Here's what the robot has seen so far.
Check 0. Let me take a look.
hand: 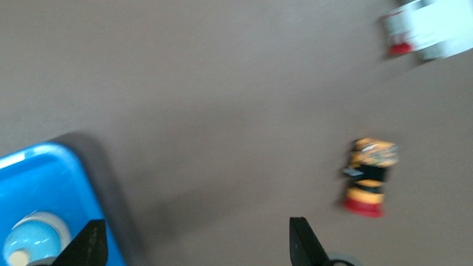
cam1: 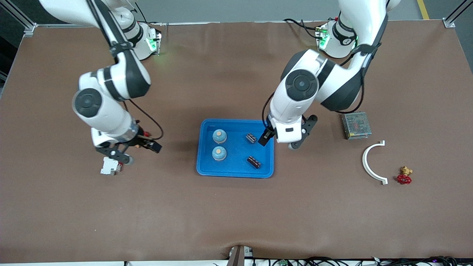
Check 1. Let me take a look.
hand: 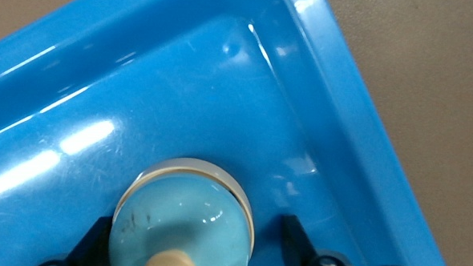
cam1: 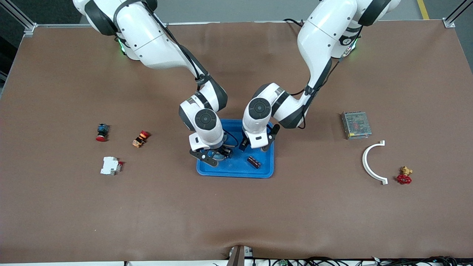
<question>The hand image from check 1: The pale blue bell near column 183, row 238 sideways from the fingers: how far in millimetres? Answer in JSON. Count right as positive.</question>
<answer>{"right_mm": -3}</answer>
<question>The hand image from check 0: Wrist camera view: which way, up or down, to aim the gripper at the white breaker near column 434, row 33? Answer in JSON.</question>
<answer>{"estimate": "up"}</answer>
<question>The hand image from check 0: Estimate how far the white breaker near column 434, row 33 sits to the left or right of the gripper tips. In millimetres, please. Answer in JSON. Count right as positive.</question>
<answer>{"right_mm": 213}</answer>
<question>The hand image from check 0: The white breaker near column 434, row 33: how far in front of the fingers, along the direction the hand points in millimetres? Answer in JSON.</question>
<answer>{"estimate_mm": 134}</answer>
